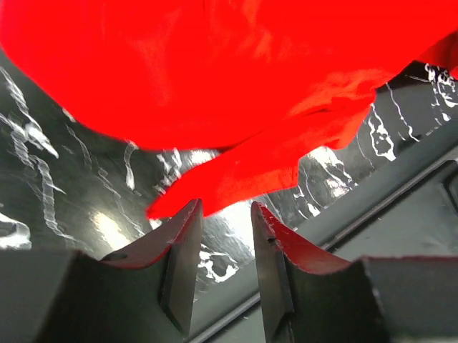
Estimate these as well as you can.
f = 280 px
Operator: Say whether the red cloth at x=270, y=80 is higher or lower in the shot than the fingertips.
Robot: Higher
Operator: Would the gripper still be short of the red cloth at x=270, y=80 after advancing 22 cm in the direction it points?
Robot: No
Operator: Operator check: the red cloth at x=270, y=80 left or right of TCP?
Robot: right
